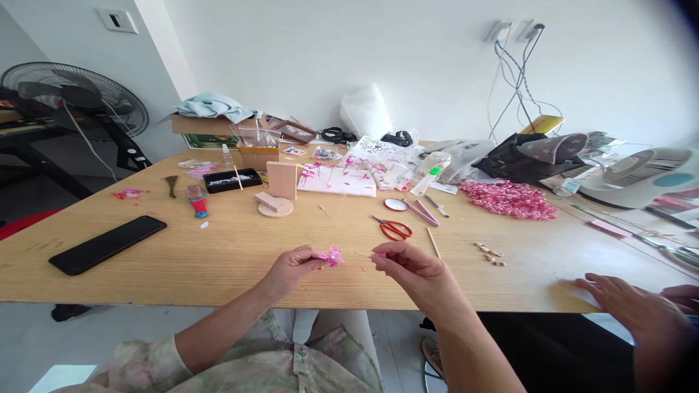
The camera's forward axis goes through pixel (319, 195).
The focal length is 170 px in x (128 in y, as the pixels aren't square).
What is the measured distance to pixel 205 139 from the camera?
2.506 feet

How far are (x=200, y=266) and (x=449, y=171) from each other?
94.1 centimetres

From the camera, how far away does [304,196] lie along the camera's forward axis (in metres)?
0.534

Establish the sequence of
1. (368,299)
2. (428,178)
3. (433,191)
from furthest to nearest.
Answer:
(433,191) > (428,178) > (368,299)

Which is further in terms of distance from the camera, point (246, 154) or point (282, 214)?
point (246, 154)

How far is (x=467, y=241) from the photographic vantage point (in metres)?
0.444

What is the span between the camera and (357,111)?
977 millimetres

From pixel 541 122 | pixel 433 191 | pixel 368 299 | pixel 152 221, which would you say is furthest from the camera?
pixel 541 122

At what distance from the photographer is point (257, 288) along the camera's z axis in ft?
0.768

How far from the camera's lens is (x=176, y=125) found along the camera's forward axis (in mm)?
664

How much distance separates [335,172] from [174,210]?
52.5 centimetres

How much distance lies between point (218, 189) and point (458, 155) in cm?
93.7

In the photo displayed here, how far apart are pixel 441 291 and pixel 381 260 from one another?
0.207 ft

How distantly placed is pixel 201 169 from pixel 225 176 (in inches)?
4.85

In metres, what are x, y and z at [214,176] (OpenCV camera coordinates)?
(-0.348, -0.084, 0.567)

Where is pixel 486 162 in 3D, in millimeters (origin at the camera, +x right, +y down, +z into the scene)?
(775, -206, 791)

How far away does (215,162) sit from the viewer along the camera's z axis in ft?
2.241

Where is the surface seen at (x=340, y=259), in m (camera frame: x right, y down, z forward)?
(0.034, 0.133, 0.269)

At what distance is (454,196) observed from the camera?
631 millimetres

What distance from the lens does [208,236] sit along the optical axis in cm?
39.1

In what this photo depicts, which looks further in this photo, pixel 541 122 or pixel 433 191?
pixel 541 122

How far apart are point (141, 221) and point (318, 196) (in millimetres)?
442

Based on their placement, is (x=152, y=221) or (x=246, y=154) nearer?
(x=152, y=221)
